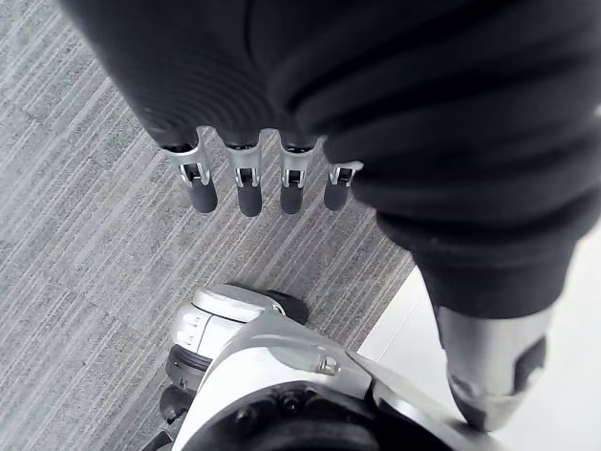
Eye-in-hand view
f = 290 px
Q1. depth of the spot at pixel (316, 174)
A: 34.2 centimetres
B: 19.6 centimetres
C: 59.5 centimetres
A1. C

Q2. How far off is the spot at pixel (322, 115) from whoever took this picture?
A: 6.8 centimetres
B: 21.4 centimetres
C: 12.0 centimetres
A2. A

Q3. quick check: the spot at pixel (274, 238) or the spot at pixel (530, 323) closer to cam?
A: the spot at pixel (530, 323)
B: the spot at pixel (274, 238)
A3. A

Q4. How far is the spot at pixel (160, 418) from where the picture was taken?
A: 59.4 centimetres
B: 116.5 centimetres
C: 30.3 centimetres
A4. A

